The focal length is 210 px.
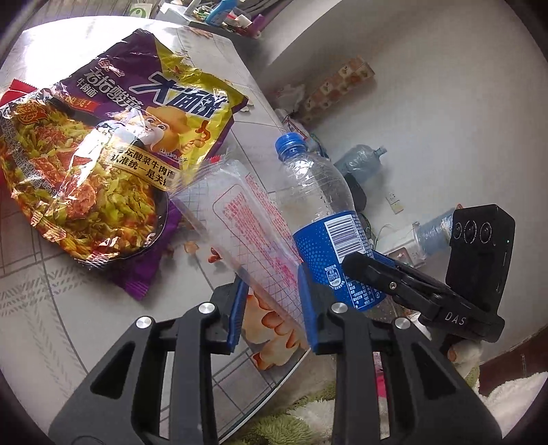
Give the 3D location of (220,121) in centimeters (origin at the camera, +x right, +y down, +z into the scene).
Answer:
(-5.1, -8.9, 17.5)

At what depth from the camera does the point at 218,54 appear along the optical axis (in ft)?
0.986

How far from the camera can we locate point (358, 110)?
1428 millimetres

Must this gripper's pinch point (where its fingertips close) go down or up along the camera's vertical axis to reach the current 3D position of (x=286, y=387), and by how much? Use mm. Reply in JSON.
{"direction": "down", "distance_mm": 91}

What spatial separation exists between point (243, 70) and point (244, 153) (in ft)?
0.824

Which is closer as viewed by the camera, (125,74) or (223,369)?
(223,369)

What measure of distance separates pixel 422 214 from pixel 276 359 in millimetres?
1759

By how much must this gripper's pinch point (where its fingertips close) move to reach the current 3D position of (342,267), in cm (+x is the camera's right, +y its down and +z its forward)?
(4.8, 0.1, 1.3)

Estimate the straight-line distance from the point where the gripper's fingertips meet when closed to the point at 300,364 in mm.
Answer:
84

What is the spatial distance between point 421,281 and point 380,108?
167.2 cm

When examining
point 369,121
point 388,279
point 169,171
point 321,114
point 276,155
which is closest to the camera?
point 388,279

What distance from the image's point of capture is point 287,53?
1.040m

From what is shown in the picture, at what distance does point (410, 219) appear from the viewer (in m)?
1.483

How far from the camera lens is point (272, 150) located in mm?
249

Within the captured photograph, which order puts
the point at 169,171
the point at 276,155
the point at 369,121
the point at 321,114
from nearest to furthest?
the point at 169,171 → the point at 276,155 → the point at 369,121 → the point at 321,114

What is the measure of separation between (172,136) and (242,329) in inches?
6.23

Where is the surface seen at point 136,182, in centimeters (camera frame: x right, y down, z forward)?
(-9.4, -2.4, 11.8)

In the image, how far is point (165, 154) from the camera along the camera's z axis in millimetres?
143

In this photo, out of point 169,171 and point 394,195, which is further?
point 394,195

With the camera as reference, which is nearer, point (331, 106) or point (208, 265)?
point (208, 265)

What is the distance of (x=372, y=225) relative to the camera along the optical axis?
66.43 inches

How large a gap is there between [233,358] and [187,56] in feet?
1.211

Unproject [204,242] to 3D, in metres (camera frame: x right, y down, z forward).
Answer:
(-0.048, 0.017, 0.136)

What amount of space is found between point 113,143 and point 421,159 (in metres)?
1.750

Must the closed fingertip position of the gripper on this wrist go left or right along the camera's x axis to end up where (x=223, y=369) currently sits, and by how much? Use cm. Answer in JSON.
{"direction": "left", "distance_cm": 3.1}

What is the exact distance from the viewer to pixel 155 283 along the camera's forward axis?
3.97 inches

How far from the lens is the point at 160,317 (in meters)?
0.093
